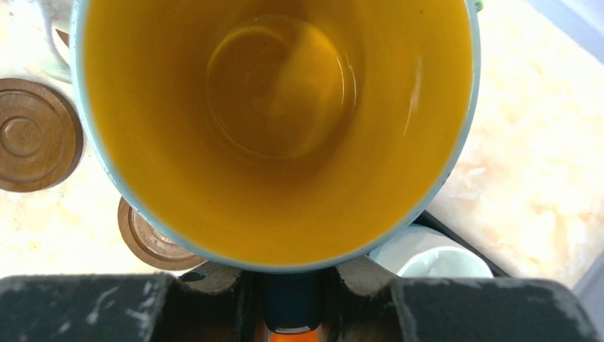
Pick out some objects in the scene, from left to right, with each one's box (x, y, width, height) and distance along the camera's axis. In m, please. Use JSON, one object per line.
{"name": "brown wooden coaster", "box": [0, 78, 83, 114], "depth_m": 0.300}
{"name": "brown wooden coaster", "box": [118, 198, 86, 73], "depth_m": 0.316}
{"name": "white cup", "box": [369, 224, 124, 54], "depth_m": 0.246}

